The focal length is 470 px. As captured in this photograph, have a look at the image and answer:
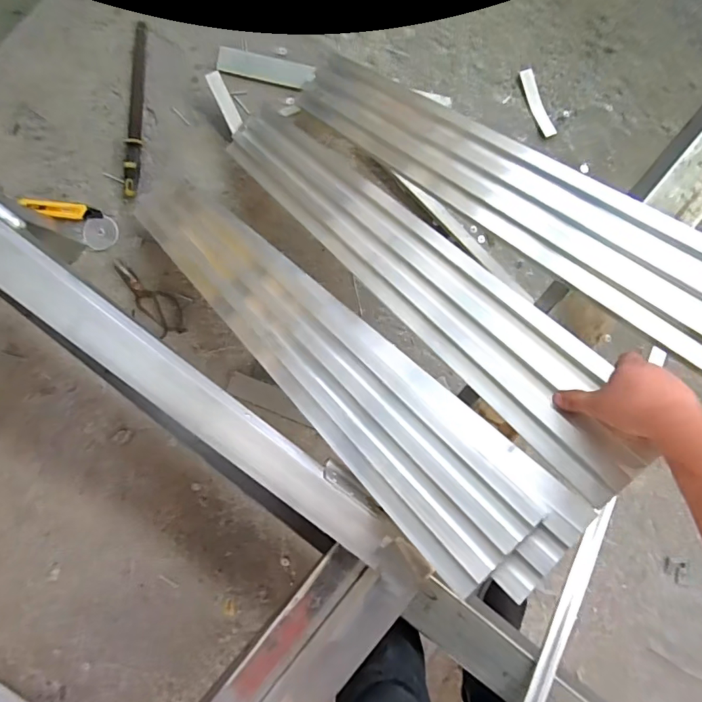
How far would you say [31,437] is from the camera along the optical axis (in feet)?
3.387

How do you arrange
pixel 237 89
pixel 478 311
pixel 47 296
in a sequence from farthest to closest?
pixel 237 89 → pixel 478 311 → pixel 47 296

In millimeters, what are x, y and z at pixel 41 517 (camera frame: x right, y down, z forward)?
(-679, 365, 1031)

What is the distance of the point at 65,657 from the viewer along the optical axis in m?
1.028

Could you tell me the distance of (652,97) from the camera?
1053mm

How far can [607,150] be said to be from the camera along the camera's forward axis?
41.10 inches

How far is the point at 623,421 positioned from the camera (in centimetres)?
44.5

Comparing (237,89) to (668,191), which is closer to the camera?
(668,191)

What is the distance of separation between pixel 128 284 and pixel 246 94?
0.478 m

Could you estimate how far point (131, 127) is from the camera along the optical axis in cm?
101.0

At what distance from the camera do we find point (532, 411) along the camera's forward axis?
0.550 metres

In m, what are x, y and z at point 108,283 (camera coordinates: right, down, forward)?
(-0.508, -0.141, 0.984)

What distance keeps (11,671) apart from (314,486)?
3.226ft

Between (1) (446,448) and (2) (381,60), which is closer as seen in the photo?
(1) (446,448)

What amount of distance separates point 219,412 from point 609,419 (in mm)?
422

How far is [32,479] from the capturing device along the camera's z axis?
104.6 cm

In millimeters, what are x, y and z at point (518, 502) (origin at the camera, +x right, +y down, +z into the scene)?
(174, 158, 490)

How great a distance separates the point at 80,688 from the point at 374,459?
996 mm

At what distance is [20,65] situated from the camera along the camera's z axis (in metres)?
0.976

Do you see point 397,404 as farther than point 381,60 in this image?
No

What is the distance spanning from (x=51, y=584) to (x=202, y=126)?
103.1 centimetres

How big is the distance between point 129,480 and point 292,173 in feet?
2.412

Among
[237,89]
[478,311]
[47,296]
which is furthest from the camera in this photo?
[237,89]
